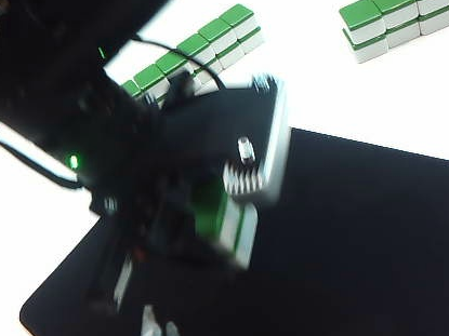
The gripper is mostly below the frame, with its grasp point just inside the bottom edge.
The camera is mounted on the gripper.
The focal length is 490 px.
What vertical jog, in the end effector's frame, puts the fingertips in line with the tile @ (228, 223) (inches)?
down: 5.3
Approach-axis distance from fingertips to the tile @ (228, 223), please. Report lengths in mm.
186
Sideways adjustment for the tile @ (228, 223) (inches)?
right: 0.8
